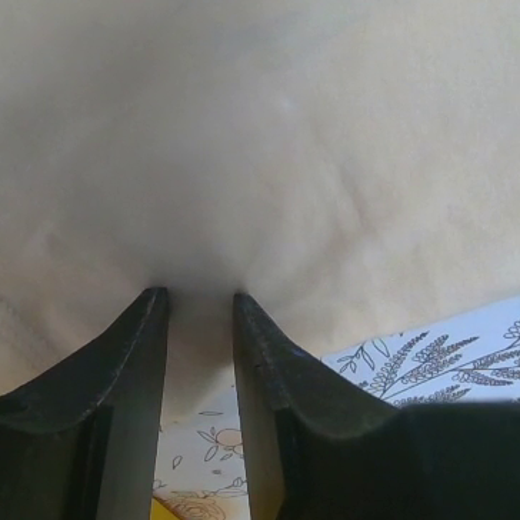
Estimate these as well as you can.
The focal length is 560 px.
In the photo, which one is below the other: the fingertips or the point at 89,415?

In the photo, the point at 89,415 is below the fingertips.

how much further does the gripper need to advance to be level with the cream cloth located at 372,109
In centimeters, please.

That'd be 1.4 cm.

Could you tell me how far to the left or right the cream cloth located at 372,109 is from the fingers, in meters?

0.037 m right, roughly.

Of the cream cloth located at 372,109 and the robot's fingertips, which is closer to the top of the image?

The cream cloth located at 372,109 is closer to the top edge than the robot's fingertips.

